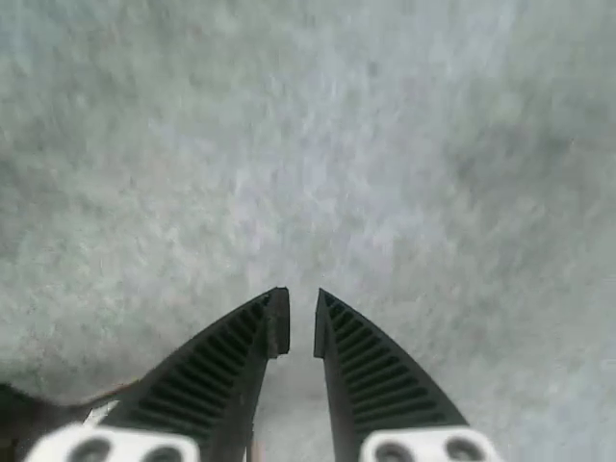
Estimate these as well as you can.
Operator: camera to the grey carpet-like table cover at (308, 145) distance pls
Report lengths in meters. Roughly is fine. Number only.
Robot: 0.22
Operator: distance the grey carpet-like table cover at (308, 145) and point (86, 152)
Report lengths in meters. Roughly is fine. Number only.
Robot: 0.11
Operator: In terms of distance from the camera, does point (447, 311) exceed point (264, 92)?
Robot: yes
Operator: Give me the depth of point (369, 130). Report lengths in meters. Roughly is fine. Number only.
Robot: 0.22
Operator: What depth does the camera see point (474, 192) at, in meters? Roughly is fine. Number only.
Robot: 0.23
